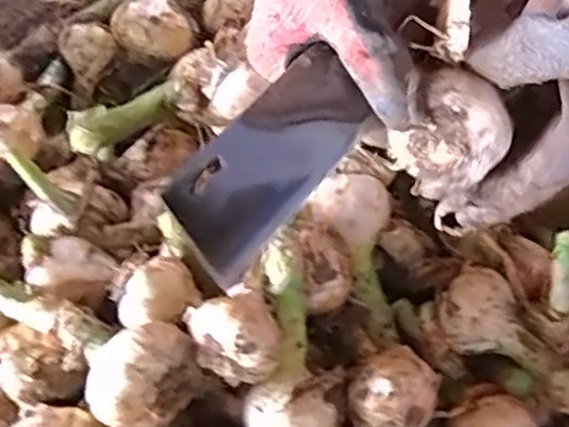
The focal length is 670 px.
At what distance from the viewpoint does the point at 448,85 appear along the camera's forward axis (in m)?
0.281

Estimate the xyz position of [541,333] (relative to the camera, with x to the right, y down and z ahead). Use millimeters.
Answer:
(154, 71, 396)

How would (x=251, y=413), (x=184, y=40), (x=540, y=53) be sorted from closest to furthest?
(x=540, y=53)
(x=251, y=413)
(x=184, y=40)

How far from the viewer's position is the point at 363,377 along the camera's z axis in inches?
13.99

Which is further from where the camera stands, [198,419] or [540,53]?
[198,419]

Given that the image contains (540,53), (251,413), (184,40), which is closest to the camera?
(540,53)

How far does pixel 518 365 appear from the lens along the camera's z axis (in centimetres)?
39.8

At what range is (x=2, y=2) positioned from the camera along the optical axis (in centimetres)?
55.8

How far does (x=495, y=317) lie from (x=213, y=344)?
0.164 m

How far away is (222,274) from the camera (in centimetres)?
28.3

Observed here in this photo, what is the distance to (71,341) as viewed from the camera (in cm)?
36.2

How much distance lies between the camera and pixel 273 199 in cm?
29.4

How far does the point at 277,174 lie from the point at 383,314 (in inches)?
5.83

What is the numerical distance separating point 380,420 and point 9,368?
0.193 m

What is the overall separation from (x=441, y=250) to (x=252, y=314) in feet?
0.539

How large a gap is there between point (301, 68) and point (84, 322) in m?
0.174

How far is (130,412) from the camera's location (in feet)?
1.096

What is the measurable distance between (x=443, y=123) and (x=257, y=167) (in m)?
0.082

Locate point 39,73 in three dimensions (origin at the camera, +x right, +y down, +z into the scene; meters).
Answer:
(-0.184, -0.108, 0.524)

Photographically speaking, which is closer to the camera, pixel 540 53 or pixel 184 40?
pixel 540 53

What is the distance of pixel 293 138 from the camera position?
299mm

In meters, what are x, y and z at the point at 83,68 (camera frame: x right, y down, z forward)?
(-0.147, -0.109, 0.507)
